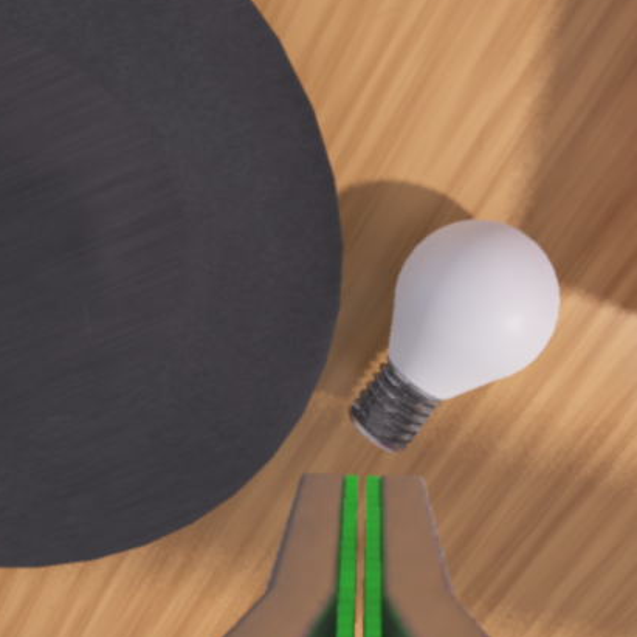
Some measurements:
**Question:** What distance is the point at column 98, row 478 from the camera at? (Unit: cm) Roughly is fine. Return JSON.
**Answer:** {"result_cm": 16}

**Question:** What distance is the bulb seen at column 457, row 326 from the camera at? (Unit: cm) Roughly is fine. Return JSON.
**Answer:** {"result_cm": 13}

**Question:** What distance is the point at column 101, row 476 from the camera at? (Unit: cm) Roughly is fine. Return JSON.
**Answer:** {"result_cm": 16}

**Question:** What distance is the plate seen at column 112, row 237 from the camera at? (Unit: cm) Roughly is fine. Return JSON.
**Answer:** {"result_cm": 15}

